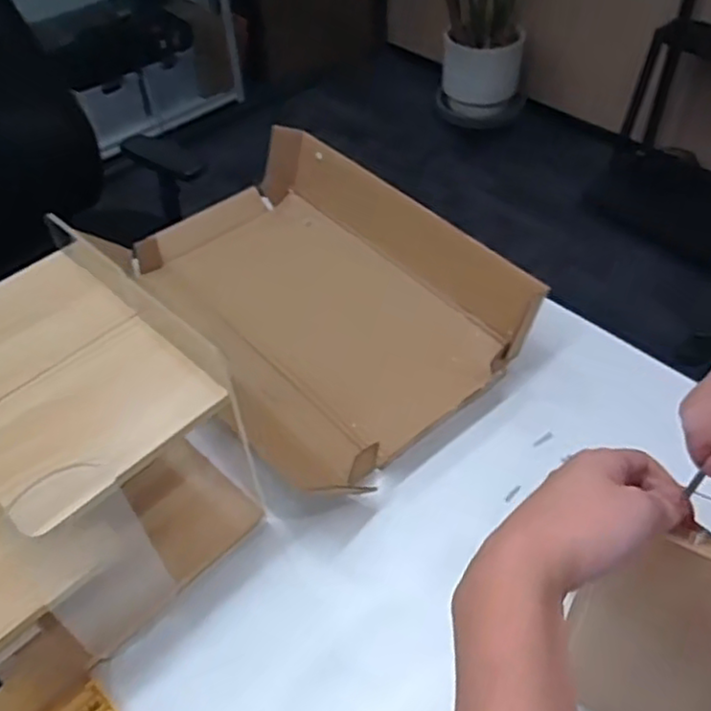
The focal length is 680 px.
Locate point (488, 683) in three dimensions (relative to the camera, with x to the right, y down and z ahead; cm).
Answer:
(5.5, 13.7, 28.4)

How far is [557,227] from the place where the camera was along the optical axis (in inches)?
81.63

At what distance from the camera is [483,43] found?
241.7 cm

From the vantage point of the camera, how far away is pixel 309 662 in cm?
71.8

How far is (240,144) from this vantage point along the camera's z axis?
8.173 feet

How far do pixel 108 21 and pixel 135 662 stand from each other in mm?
2284

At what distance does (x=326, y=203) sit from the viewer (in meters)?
1.145

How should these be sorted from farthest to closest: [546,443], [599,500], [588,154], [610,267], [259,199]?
[588,154] → [610,267] → [259,199] → [546,443] → [599,500]

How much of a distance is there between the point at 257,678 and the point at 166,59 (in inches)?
94.78

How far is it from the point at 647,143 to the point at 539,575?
8.161ft

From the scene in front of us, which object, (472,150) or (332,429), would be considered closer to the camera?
(332,429)

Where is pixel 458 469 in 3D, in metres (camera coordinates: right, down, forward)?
(0.127, 0.140, 0.836)

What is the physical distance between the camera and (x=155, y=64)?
8.323ft

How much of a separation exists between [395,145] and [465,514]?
218.6 centimetres

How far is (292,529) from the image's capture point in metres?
0.794

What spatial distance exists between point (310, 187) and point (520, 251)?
1134mm

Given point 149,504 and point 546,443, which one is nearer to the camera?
point 149,504

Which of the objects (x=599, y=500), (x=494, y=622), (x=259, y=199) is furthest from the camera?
(x=259, y=199)

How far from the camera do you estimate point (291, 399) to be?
92.6 centimetres

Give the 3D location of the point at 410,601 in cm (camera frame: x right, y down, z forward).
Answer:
(6.1, 27.1, 75.0)

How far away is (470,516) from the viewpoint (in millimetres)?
800

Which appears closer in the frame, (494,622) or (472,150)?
(494,622)

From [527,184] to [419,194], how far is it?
1.352ft
